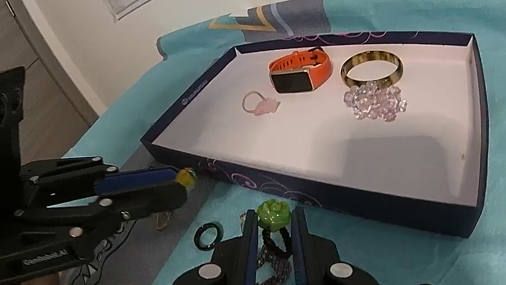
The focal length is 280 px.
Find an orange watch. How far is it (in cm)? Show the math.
Location: (302, 70)
Edges: (270, 77), (332, 65)
Span in the image = sqrt((332 - 270)**2 + (77 - 65)**2) = 63 px
Real span ~ 6.4 cm
Depth = focal length * real span / span in the image = 280 * 6.4 / 63 = 28.4 cm
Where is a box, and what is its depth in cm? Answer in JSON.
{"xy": [417, 171], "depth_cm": 16.6}
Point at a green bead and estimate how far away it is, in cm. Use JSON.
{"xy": [274, 215], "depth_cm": 12.0}
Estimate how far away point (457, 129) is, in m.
0.174
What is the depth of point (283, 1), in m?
0.399
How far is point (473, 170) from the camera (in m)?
0.146
